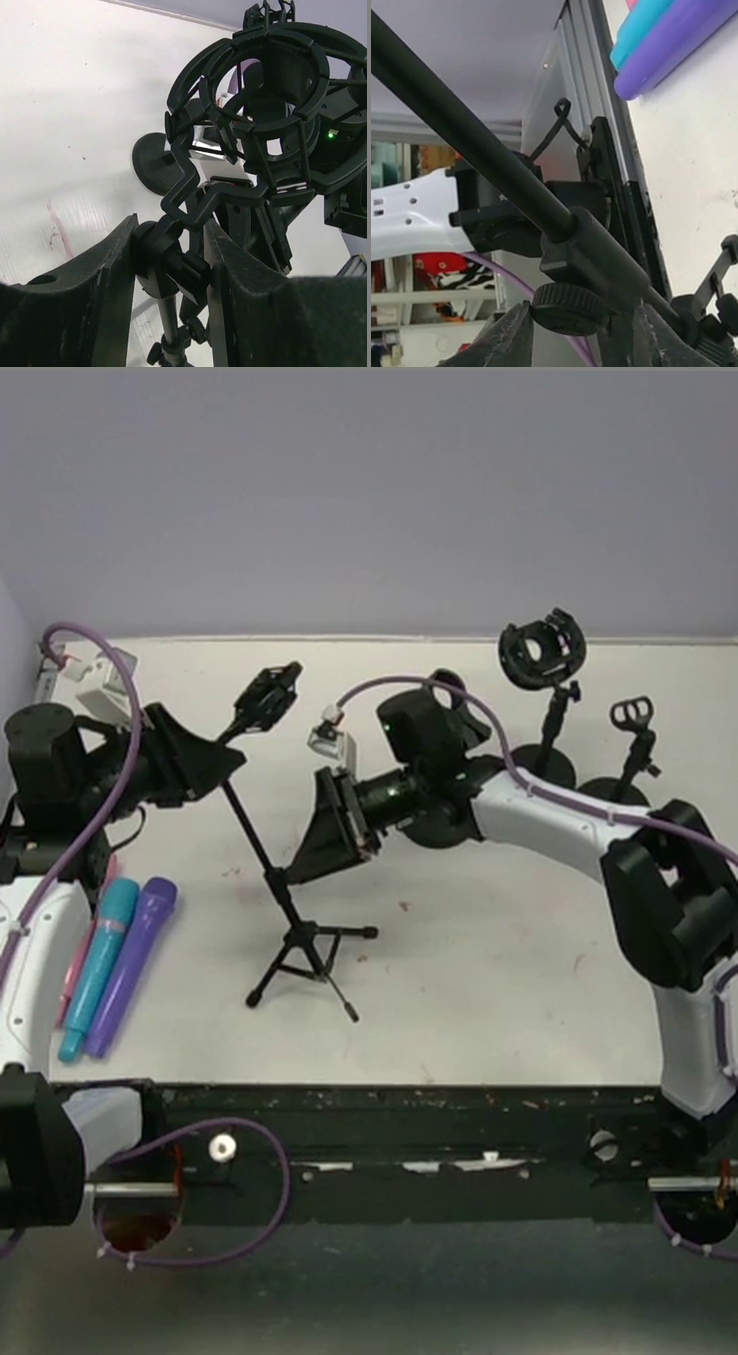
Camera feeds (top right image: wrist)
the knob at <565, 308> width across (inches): 0.9
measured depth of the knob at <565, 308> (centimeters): 13.8
